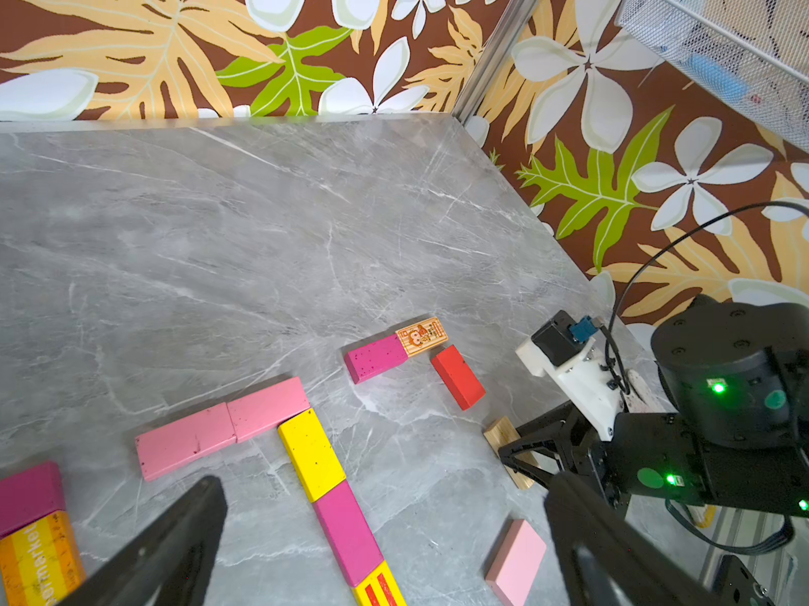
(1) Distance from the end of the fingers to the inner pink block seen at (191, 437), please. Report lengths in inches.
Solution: 8.4 in
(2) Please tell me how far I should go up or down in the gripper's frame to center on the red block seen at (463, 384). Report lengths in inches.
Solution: 5.9 in down
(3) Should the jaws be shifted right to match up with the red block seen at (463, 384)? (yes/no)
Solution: Yes
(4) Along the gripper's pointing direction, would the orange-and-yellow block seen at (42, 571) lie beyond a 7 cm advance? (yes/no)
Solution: No
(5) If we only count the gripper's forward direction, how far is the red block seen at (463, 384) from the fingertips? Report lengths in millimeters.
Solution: 225 mm
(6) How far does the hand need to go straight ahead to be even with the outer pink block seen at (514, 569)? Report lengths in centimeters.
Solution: 10.2 cm
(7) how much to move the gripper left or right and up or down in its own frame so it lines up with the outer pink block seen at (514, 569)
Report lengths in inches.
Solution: 4.4 in right / 9.3 in down
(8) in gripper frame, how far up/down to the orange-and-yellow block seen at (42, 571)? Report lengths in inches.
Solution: 4.9 in down
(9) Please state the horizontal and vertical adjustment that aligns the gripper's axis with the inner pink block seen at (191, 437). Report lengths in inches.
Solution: 5.5 in left / 4.2 in down
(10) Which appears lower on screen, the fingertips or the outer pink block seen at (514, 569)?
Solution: The outer pink block seen at (514, 569)
